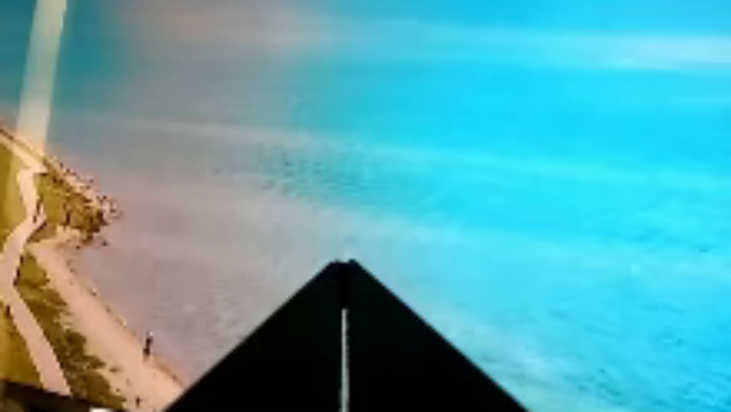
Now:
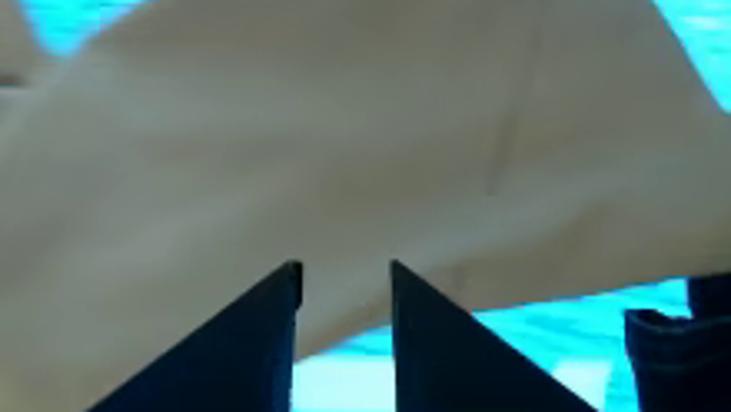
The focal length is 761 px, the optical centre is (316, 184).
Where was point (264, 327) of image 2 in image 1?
on the gripper
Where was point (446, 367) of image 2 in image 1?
on the gripper
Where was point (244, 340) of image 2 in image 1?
on the gripper
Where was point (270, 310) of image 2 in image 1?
on the gripper
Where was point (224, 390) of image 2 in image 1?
on the gripper
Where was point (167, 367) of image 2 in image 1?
on the gripper
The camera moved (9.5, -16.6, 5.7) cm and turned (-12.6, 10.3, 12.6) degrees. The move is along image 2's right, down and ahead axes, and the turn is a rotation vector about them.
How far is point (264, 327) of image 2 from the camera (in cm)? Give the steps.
Match in image 1: it moves with the camera, so can't triangulate
Depth by eye ≈ 13.0 cm
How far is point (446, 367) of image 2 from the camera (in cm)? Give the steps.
Match in image 1: it moves with the camera, so can't triangulate
Depth by eye ≈ 11.6 cm
